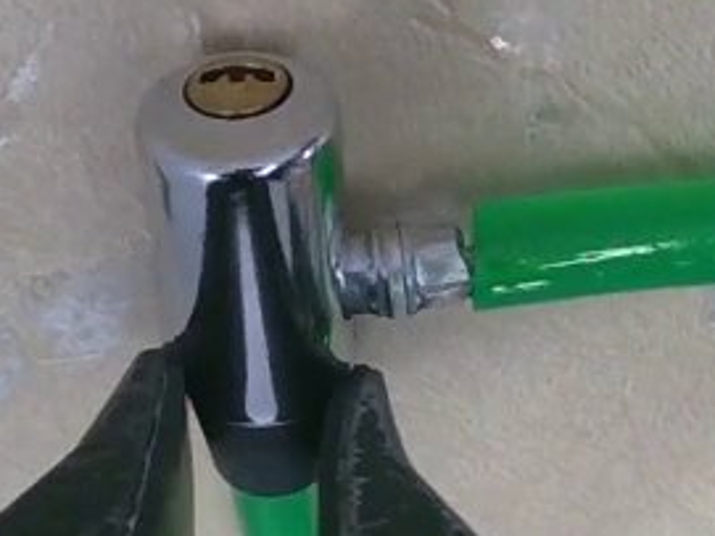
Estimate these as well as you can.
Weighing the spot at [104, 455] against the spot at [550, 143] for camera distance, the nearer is the spot at [104, 455].
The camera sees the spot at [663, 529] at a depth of 18.7 cm.
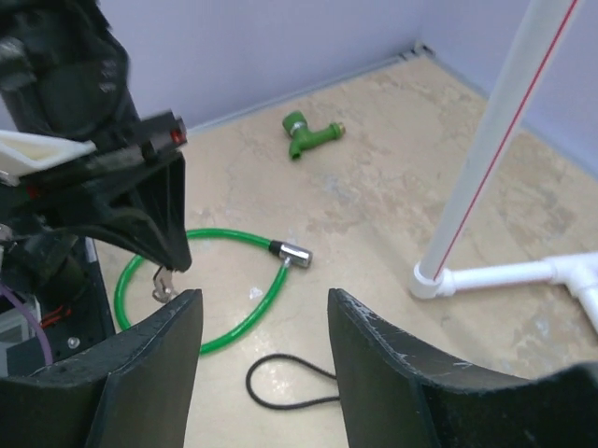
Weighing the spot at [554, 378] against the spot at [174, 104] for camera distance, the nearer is the spot at [554, 378].
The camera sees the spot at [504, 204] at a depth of 60.0 cm.
